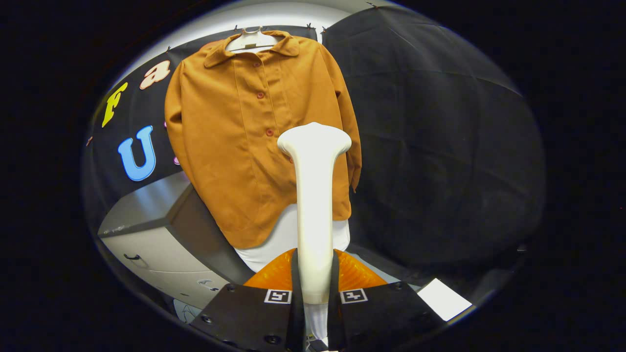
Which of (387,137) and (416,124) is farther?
(387,137)

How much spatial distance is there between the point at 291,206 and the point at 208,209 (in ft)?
0.691

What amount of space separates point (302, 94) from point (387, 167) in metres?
0.560

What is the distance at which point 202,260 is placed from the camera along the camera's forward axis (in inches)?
8.50

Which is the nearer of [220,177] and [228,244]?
[220,177]

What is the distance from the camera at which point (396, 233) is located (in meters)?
0.756

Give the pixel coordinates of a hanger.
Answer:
(252,41)

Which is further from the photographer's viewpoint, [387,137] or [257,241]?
[387,137]

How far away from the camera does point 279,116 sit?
0.313 meters

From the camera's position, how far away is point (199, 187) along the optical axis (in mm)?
275

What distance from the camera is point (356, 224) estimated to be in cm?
102.6

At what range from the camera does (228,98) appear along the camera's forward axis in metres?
0.253

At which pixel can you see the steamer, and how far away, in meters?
(314, 195), 0.128 meters

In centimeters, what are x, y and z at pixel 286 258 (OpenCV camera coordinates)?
(-2.4, 7.0, 11.4)

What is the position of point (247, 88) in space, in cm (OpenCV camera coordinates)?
(-14.7, -23.0, 26.1)

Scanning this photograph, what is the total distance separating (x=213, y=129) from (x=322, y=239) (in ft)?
1.028

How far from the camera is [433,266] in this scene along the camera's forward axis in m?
0.566

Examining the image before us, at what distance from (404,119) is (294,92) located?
1.568ft

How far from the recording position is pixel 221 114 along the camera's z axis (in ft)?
0.852
